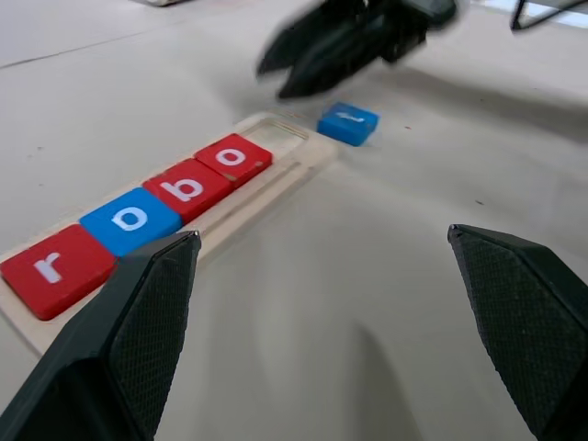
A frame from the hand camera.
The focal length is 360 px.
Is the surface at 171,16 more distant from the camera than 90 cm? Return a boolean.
False
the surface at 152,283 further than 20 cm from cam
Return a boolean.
False
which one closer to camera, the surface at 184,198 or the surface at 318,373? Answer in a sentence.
Between the surface at 184,198 and the surface at 318,373, the lens is nearest to the surface at 318,373.
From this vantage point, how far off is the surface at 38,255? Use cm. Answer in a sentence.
Relative to the camera, the surface at 38,255 sits at a depth of 14.7 cm.
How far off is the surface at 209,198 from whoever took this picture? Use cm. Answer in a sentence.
In camera coordinates, the surface at 209,198 has a depth of 17.8 cm.
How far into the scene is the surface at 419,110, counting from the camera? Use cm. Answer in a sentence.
The estimated depth of the surface at 419,110 from the camera is 27.5 cm.
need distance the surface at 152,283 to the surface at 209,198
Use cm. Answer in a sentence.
The actual distance between the surface at 152,283 and the surface at 209,198 is close to 10.9 cm.
